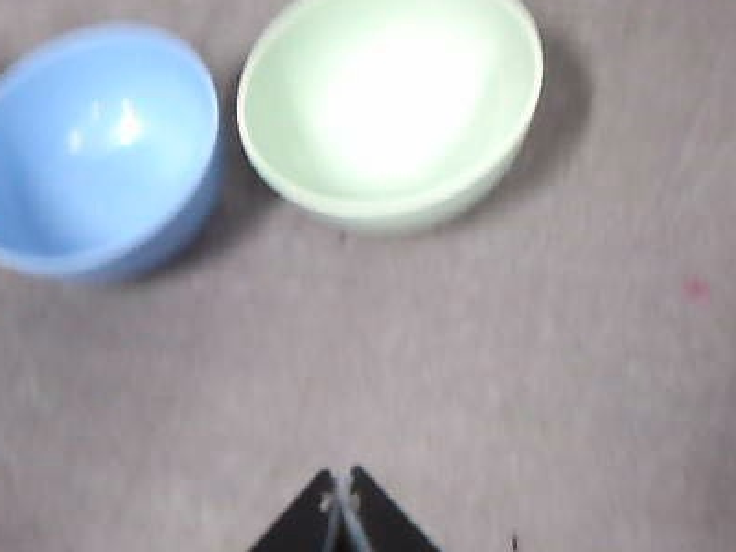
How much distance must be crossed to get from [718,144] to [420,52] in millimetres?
141

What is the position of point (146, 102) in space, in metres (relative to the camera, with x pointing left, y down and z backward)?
(0.116, -0.091, -0.439)

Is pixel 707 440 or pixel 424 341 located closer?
pixel 707 440

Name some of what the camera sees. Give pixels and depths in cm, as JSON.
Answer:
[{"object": "blue bowl", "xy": [87, 149], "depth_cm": 44.6}]

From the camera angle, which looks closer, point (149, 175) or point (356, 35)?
point (356, 35)

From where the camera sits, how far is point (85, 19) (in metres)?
0.509

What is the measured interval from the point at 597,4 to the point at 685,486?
246 millimetres

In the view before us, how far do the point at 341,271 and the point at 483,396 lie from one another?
9.3 cm

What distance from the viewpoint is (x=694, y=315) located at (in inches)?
13.77

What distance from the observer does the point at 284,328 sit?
387 mm

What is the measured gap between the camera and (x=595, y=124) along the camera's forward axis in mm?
402

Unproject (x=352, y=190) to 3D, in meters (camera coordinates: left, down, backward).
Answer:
(0.008, -0.041, -0.406)

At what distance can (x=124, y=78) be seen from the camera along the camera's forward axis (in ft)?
1.429

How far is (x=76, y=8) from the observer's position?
0.515m

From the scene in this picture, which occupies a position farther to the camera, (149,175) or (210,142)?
(149,175)

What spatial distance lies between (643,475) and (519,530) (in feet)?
0.173

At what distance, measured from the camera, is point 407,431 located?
0.352 m

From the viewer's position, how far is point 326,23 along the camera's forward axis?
0.409 m
